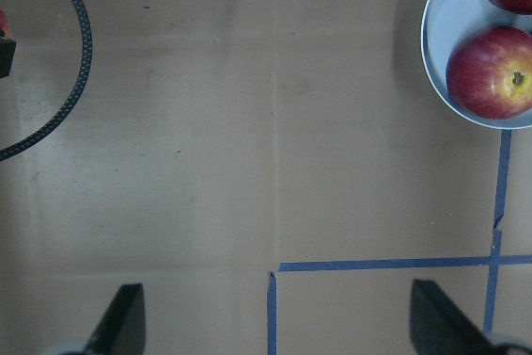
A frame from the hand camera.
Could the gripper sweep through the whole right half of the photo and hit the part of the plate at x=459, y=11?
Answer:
Yes
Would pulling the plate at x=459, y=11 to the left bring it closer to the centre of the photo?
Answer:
Yes
